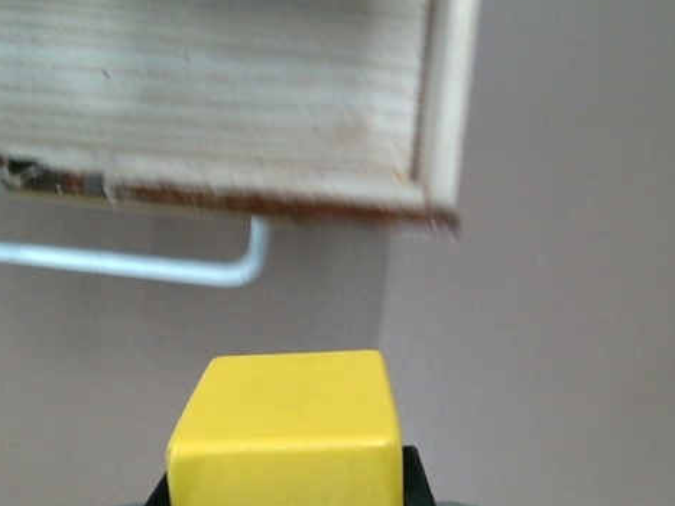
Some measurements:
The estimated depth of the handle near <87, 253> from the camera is 0.397 m.
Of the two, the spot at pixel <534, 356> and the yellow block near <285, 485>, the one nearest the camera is the yellow block near <285, 485>.
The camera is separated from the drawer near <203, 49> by 0.280 m.
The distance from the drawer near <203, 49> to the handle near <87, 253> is 0.190 m.
